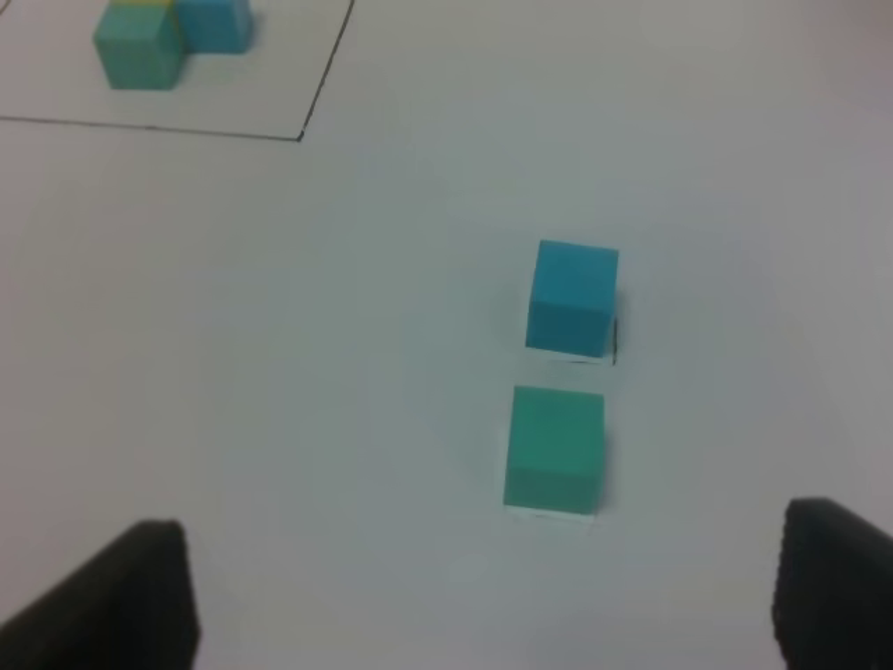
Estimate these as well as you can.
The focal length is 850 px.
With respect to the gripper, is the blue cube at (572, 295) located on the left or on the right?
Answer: right
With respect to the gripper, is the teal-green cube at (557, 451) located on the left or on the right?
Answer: right
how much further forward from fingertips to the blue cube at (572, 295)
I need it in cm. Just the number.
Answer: 28.6
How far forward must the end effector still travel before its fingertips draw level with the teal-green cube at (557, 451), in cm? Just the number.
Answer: 21.2
